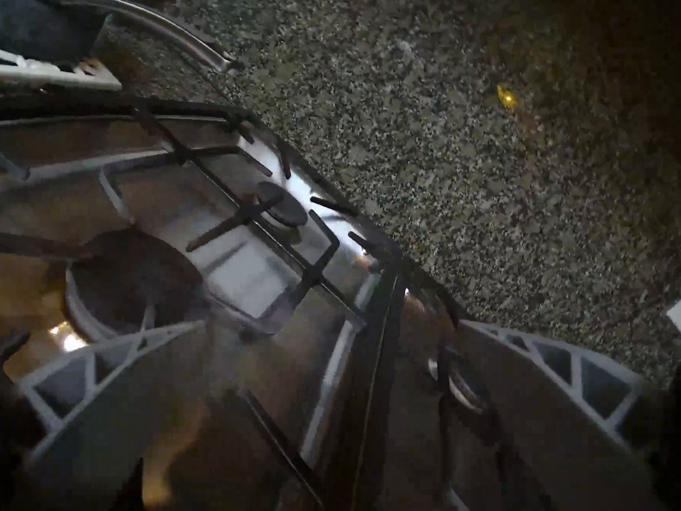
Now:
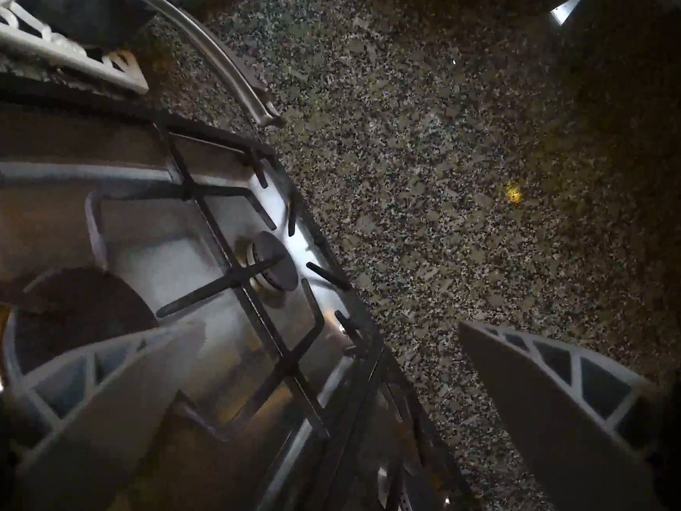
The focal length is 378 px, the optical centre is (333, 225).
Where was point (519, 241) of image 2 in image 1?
[502, 124]
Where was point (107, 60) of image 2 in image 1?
[78, 70]
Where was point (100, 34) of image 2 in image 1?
[66, 48]
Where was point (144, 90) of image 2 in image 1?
[118, 87]
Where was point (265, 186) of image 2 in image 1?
[253, 142]
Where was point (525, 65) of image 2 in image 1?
out of view
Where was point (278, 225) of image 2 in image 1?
[273, 171]
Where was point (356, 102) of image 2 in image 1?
[313, 44]
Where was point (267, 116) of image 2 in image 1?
[225, 62]
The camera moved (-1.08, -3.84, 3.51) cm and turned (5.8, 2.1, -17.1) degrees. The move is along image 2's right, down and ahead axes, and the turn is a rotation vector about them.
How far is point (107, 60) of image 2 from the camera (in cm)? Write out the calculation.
Same point in image 1: (78, 70)
Lens distortion: too large to triangulate
Depth by eye ≈ 29.2 cm
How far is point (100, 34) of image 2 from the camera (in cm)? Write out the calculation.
Same point in image 1: (66, 48)
Lens distortion: too large to triangulate
Depth by eye ≈ 26.4 cm
